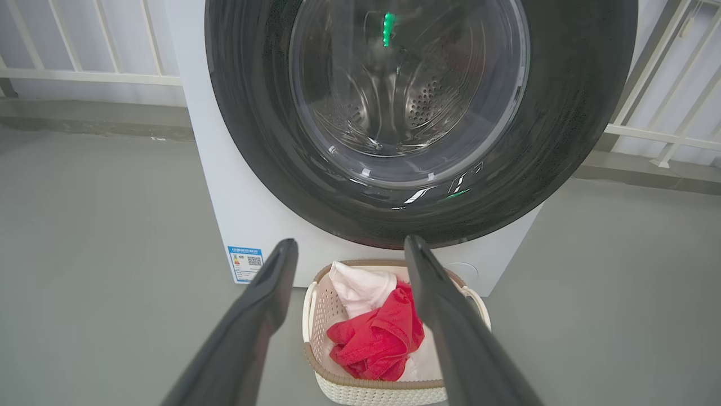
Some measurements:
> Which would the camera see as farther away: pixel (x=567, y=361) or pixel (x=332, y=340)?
Farther: pixel (x=567, y=361)
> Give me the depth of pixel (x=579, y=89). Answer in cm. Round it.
Pixel (x=579, y=89) sits about 35 centimetres away.
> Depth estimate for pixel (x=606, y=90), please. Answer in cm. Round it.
Around 33 centimetres.
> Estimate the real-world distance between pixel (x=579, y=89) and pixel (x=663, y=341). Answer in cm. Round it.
Straight line: 79 centimetres.
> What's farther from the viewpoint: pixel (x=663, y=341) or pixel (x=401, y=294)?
I think pixel (x=663, y=341).
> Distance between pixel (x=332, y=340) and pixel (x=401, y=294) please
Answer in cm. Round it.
Around 16 centimetres, point to point.
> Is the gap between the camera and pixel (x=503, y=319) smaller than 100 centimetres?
Yes.
